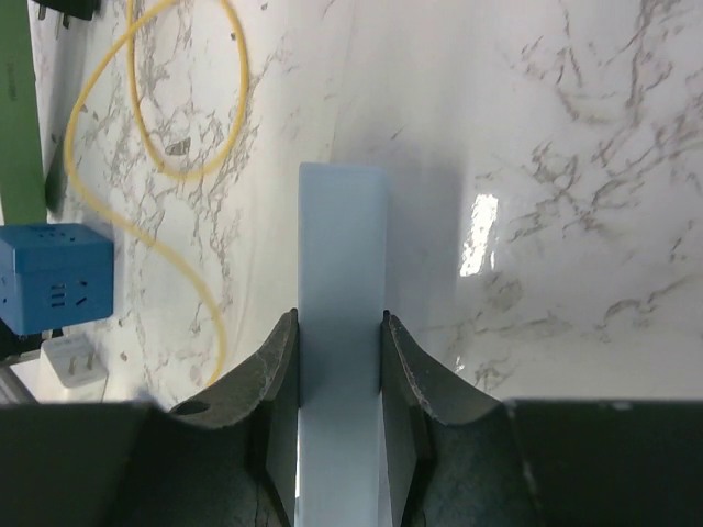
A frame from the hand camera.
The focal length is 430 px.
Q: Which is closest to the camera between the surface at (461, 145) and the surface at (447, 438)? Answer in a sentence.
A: That would be the surface at (447, 438).
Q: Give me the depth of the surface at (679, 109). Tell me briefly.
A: Around 10.9 centimeters.
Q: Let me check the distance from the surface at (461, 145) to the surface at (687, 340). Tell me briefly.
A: Estimated: 8.6 centimeters.
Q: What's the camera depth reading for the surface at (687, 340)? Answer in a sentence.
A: I'd estimate 11.3 centimeters.
